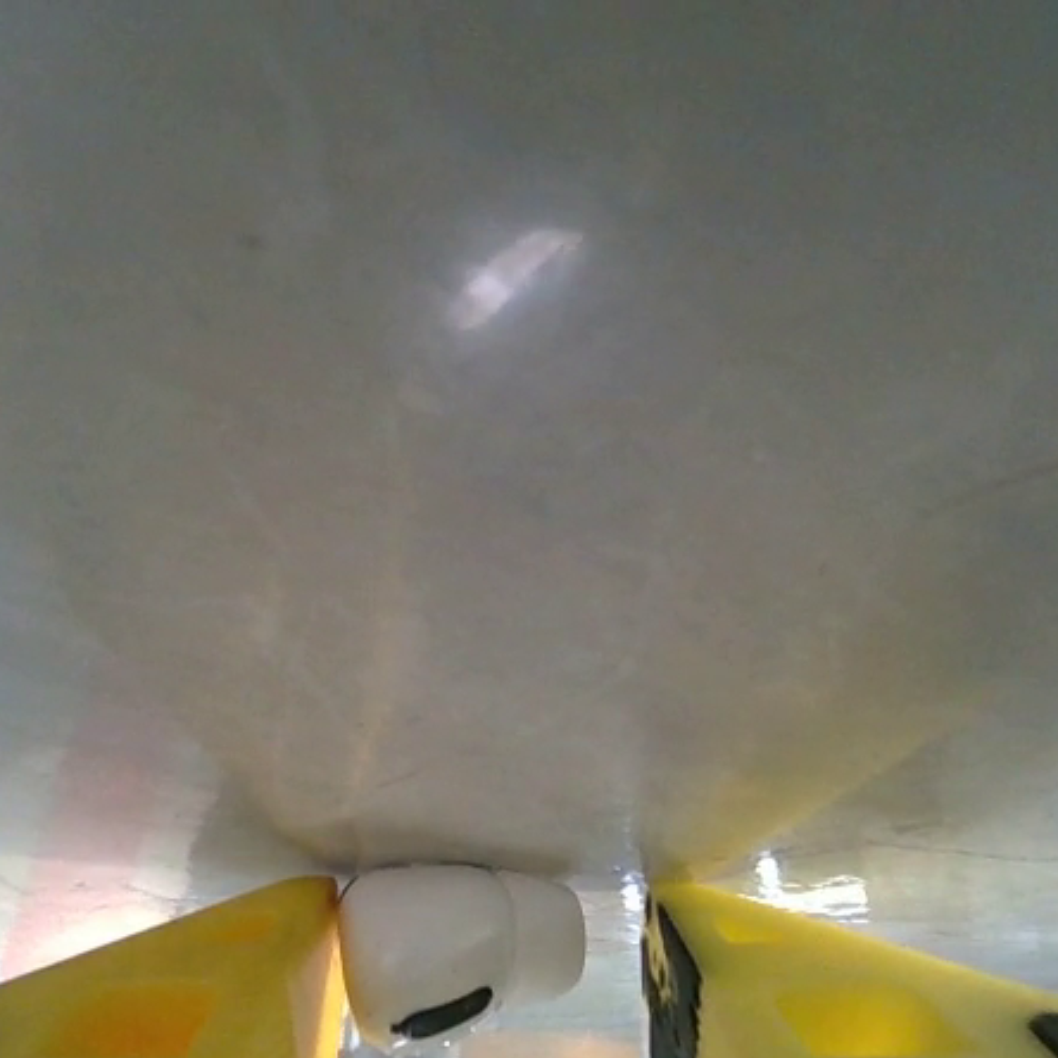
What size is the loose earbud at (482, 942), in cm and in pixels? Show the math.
True size ≈ 2.2 cm
Opposite edges: (347, 962), (584, 928)
Size in pixels = √((584 − 347)² + (962 − 928)²) = 239 px
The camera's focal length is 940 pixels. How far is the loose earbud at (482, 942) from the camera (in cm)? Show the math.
Distance = focal length × true size / size in pixels = 940 × 2.2 / 239 = 8.7 cm
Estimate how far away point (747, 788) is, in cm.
6.5
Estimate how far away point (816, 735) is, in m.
0.06
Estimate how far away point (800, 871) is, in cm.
8.2
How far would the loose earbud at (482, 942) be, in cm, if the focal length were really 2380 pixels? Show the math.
Distance = focal length × true size / size in pixels = 2380 × 2.2 / 239 = 21.9 cm
